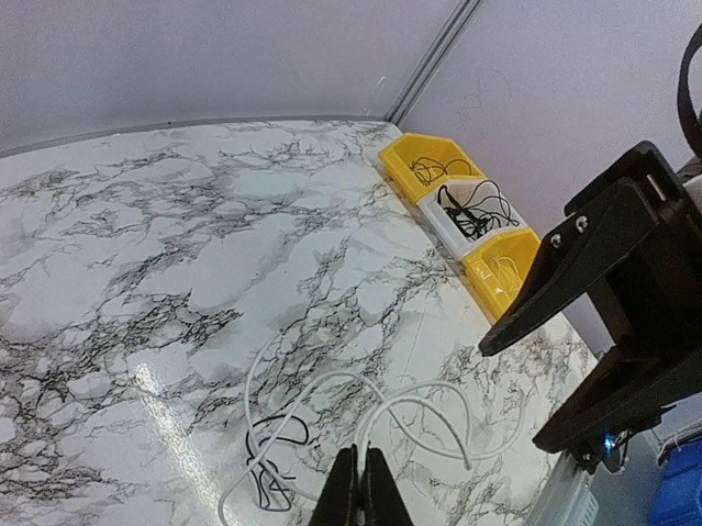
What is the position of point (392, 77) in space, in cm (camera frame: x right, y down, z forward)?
(9.0, -40.9, 74.6)

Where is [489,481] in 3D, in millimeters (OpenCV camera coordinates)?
(157, 249, 352)

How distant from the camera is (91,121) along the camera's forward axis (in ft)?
1.33

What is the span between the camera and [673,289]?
0.10 meters

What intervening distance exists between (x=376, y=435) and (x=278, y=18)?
0.57 metres

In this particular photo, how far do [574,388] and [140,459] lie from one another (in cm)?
62.0

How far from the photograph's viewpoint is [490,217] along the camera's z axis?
65.0 centimetres

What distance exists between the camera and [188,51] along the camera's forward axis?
1.405 feet

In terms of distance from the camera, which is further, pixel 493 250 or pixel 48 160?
pixel 493 250

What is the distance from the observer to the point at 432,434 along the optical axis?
1.197 feet

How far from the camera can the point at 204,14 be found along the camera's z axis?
396 millimetres

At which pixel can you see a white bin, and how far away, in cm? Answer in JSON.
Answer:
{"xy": [469, 211], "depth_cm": 64.3}

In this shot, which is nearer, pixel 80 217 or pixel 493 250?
pixel 80 217

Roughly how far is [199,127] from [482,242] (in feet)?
1.53

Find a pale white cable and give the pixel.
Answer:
(438, 404)

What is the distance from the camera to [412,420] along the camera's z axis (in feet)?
1.21

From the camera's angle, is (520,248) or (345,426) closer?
(345,426)

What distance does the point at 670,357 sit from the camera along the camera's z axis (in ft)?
0.33

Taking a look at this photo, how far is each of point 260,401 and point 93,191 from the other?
0.31 meters

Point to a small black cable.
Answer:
(288, 441)
